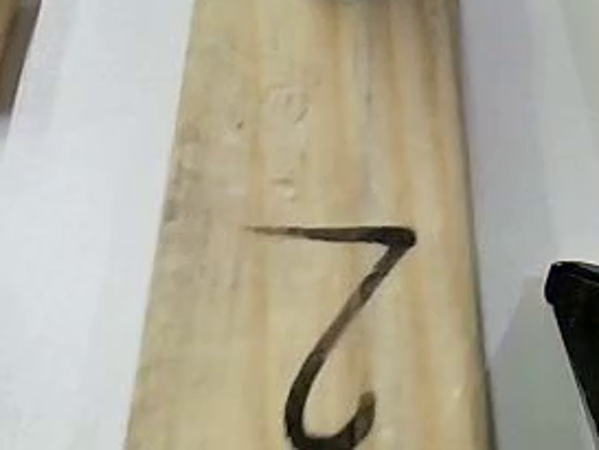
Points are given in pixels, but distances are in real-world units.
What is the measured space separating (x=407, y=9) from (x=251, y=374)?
61mm

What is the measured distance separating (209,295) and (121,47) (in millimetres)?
59

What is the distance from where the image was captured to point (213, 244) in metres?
0.093

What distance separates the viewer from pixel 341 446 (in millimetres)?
84

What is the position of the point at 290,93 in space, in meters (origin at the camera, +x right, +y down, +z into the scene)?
(-0.002, -0.021, 0.105)

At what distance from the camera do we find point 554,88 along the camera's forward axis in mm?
127

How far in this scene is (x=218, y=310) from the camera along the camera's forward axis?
89 mm

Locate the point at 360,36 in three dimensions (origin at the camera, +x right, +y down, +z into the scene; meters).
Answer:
(0.010, -0.031, 0.109)

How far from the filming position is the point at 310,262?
0.295 ft

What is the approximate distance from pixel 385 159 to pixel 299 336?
1.06 inches

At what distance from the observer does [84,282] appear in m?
0.105

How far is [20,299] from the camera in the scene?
10.3 centimetres

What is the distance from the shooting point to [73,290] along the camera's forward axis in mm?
104

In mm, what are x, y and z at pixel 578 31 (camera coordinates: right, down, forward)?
(54, -38, 135)

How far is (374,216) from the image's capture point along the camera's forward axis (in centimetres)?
9.2
